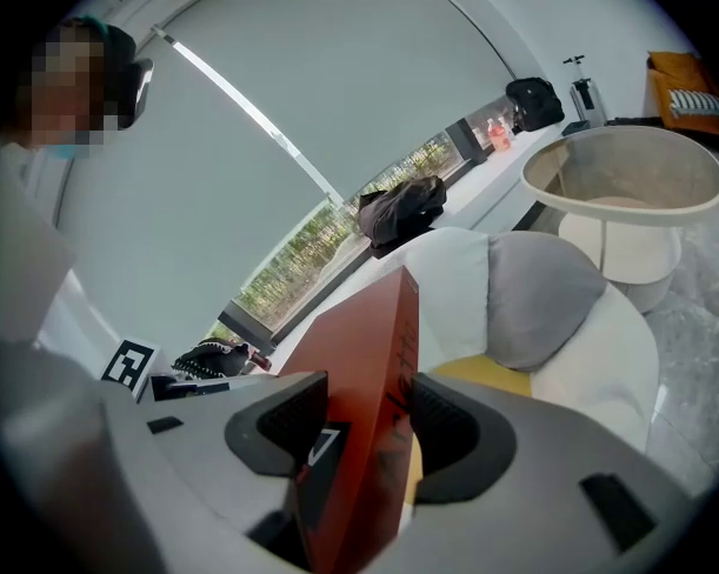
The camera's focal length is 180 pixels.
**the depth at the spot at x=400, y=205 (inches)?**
Its depth is about 24.5 inches.

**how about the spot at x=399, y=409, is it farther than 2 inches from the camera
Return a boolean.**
True

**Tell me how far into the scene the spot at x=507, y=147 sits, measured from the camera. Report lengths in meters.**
It's about 0.696 meters away.

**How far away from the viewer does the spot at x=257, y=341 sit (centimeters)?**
It's roughly 92.1 centimeters from the lens.

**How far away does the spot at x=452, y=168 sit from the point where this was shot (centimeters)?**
The spot at x=452, y=168 sits about 89.3 centimeters away.

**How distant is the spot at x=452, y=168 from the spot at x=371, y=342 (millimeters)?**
About 1223 millimeters apart.

